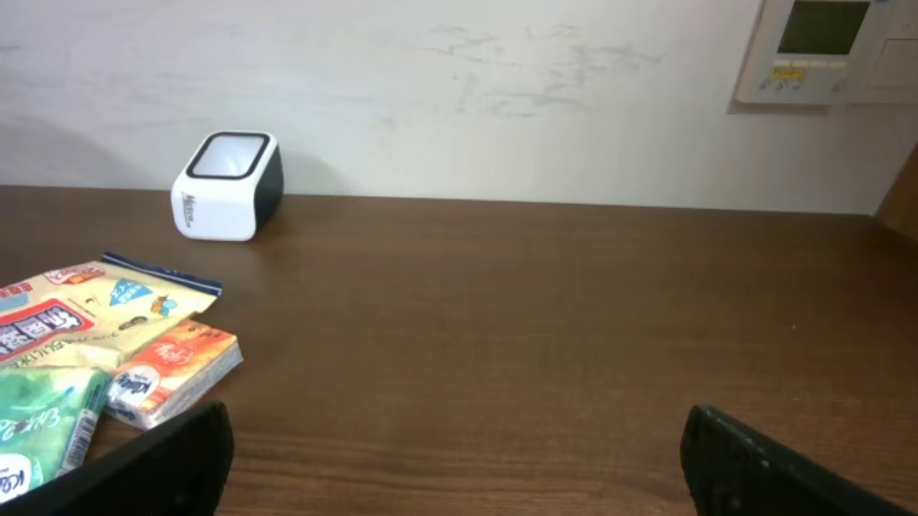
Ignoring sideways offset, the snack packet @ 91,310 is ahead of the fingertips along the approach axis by 231 millimetres.
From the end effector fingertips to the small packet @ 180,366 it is 275 millimetres.
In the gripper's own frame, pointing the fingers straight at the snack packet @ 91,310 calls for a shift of 282 millimetres to the left and 114 millimetres down.
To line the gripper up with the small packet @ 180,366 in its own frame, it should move 180 millimetres to the left and 119 millimetres down.
